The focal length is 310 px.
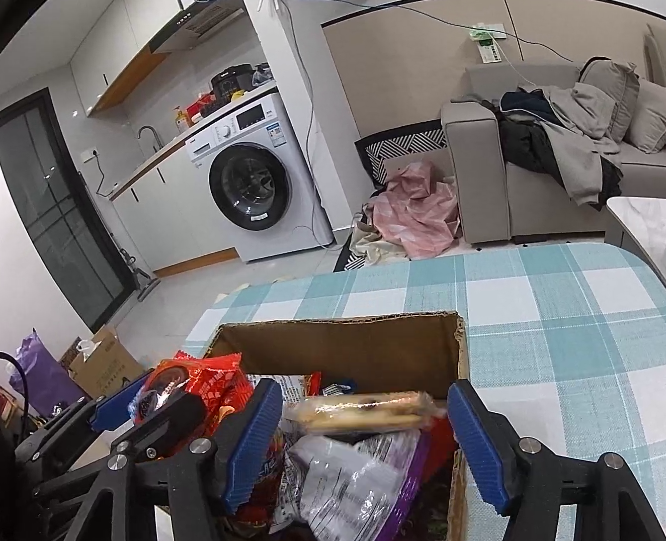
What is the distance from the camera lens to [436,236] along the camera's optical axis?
51.03 inches

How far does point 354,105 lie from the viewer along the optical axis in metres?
1.69

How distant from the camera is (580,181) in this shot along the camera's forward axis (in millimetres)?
761

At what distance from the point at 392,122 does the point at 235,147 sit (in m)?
0.91

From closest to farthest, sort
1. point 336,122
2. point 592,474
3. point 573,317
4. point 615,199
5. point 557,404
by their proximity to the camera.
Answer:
1. point 592,474
2. point 557,404
3. point 573,317
4. point 615,199
5. point 336,122

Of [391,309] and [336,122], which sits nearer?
[391,309]

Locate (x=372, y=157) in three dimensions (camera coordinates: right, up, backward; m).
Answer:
(0.229, 0.706, -1.816)

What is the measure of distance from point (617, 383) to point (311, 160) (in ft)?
4.83

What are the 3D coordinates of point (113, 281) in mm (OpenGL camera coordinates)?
(-1893, -24, -2175)

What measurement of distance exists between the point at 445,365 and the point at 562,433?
0.12m

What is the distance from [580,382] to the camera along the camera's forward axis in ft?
0.61

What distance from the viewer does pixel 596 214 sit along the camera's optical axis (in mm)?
818

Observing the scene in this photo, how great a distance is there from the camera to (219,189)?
1.62m

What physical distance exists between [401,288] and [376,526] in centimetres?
31.3

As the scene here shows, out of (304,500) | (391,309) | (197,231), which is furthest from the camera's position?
(197,231)

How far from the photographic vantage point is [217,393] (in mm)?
149

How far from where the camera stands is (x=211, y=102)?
1.56 meters

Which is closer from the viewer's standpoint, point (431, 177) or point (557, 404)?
point (557, 404)

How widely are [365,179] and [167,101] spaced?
177.0cm

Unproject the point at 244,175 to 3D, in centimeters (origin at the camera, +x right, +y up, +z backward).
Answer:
(-50.8, 54.8, -166.6)

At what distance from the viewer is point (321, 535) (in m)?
0.09

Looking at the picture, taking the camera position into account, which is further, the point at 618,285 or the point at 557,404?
the point at 618,285

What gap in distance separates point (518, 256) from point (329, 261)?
1.25m
